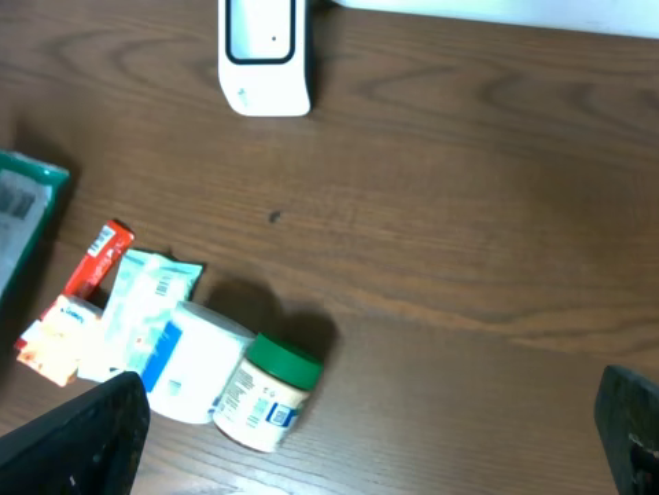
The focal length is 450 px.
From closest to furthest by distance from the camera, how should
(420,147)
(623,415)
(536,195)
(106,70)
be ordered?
(623,415) < (536,195) < (420,147) < (106,70)

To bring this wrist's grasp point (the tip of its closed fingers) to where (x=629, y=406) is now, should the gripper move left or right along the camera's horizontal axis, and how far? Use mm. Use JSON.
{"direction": "right", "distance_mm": 52}

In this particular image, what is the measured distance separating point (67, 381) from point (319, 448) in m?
0.254

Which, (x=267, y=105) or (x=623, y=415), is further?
(x=267, y=105)

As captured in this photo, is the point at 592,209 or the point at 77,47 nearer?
the point at 592,209

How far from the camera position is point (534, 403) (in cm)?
39.4

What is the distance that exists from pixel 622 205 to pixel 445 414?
0.888ft

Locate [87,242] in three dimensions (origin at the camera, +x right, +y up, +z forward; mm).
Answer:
(-263, 5, 506)

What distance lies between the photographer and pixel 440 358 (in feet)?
1.370

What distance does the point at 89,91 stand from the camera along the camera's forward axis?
1.823 ft

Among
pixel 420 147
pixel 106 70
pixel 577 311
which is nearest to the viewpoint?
pixel 577 311

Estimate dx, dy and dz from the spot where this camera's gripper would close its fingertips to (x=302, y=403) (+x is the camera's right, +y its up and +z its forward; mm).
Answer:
(-29, -100, 292)

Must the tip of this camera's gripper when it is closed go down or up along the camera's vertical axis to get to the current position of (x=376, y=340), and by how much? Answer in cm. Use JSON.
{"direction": "down", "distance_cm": 5.5}

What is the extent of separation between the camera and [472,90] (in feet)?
1.564

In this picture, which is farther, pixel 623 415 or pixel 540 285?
pixel 540 285

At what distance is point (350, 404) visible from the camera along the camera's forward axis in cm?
42.1

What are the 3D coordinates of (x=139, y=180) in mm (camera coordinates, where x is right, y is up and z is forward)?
(-211, 75, 515)

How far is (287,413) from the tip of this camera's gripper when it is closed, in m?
0.302

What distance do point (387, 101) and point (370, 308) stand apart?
9.04 inches

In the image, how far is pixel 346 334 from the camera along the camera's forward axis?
43.7 centimetres

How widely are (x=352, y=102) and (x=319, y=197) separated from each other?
116 millimetres

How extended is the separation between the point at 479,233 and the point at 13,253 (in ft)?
1.522

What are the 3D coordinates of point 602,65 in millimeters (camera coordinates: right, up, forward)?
(297, 198, 459)

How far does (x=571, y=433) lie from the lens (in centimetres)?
38.3

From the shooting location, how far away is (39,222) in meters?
0.475

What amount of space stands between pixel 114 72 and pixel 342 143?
0.300 meters

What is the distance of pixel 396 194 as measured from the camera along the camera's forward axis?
46.3 centimetres
